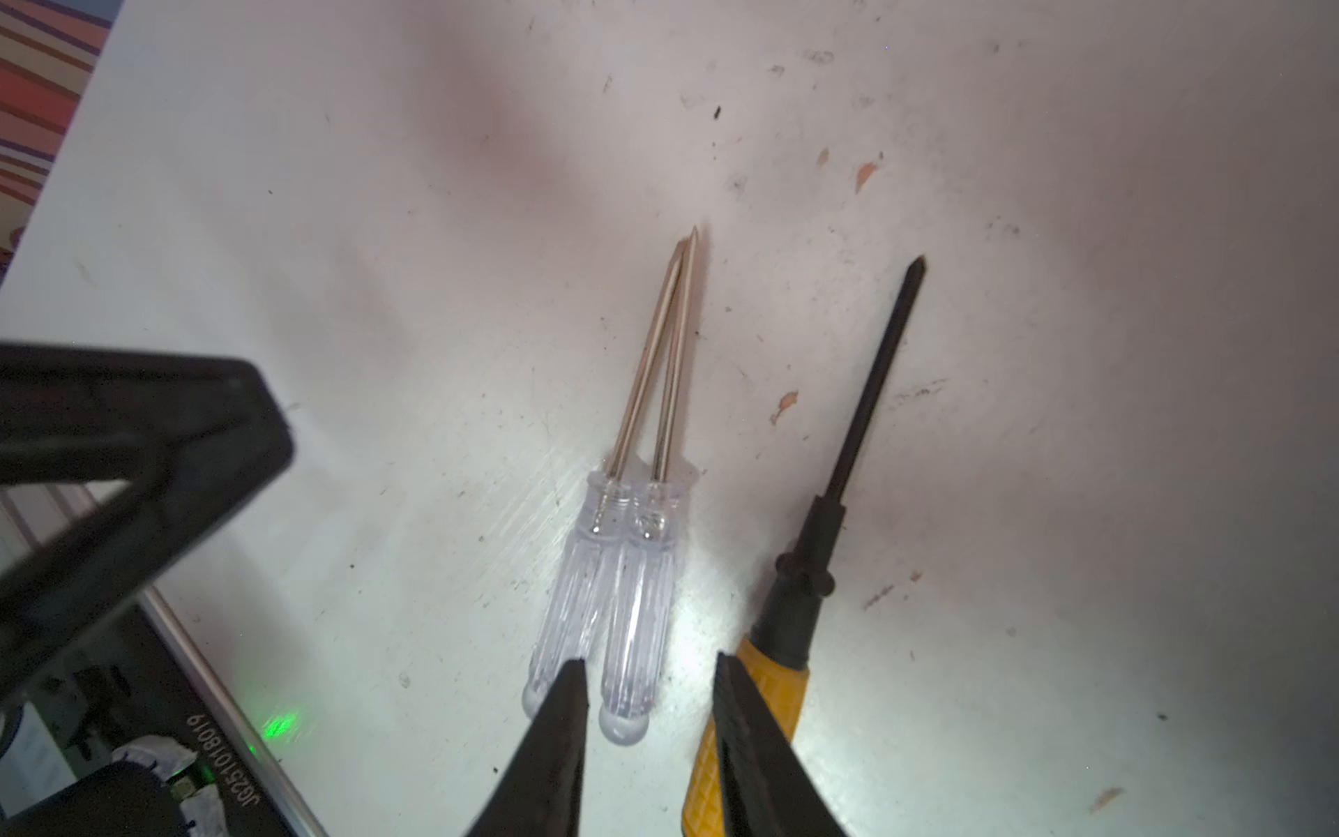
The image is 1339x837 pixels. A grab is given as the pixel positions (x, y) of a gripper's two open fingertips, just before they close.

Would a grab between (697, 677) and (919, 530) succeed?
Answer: Yes

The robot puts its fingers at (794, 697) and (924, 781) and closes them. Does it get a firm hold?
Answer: No

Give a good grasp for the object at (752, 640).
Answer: [[702, 565], [890, 649]]

